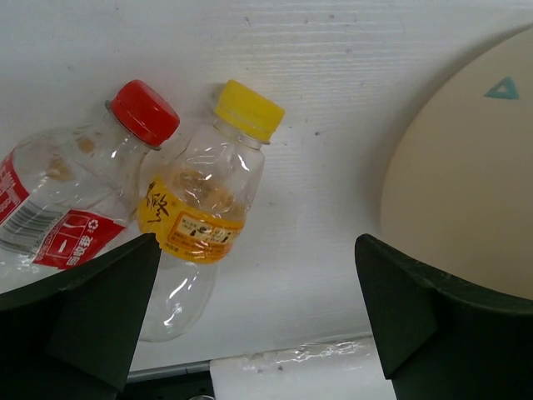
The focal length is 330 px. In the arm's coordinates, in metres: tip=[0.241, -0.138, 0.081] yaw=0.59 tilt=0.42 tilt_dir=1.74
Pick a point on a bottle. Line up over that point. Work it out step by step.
Bottle: pixel (195, 206)
Spot straight below the gripper: (246, 200)
Gap right in the image ≈ -0.026 m
Gap up in the image ≈ 0.009 m
Image right, in the arm's axes = (cos(yaw), sin(yaw)) = (cos(0.59), sin(0.59)) = (0.831, 0.556)
Image up, in the arm's axes = (-sin(yaw), cos(yaw)) = (-0.556, 0.831)
Move = gap right × image right + gap up × image up = -0.026 × (0.831, 0.556) + 0.009 × (-0.556, 0.831) = (-0.027, -0.007) m
Goal = tip + move = (0.241, -0.138) + (-0.027, -0.007) = (0.214, -0.145) m
Length of the move = √((-0.027)² + (-0.007)²) = 0.028 m
Lined up before moving (within 0.02 m)? 0.028 ≥ 0.02, so no
